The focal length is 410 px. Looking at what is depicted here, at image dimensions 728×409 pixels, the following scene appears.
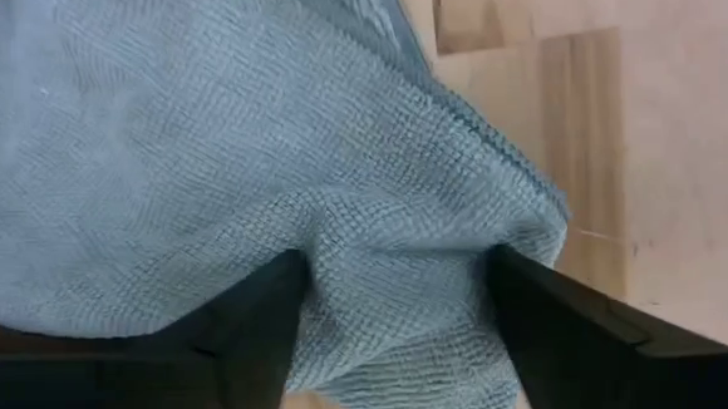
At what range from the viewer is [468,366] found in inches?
4.07

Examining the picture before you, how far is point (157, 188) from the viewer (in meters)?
0.12

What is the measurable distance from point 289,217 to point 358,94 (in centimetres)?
3.6

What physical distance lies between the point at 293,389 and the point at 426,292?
0.04m

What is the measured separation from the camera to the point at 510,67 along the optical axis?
10.8cm

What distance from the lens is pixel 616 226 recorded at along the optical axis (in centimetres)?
11.0

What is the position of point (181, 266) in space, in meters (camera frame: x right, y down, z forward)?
(-0.051, 0.017, 0.114)

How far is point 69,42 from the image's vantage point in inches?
4.53

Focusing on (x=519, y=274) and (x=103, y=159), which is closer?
(x=519, y=274)

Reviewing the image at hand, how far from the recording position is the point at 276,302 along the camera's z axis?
3.21 inches

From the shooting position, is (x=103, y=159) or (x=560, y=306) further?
(x=103, y=159)

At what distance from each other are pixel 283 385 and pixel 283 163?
0.177ft

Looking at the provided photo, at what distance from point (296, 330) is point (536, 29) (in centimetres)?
9.7

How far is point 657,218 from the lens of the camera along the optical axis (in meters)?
0.11

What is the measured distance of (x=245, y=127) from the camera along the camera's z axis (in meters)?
0.11

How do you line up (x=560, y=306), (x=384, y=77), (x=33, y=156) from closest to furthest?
(x=560, y=306), (x=384, y=77), (x=33, y=156)

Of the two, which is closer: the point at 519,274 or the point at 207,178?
the point at 519,274

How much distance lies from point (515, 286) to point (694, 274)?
0.06 meters

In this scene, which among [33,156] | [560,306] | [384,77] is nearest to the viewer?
[560,306]

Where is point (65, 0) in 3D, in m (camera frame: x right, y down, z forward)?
(-0.084, -0.057, 0.113)

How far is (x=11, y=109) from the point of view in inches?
4.89

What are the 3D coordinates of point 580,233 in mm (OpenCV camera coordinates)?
(60, 8, 112)

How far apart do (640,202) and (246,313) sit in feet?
0.34
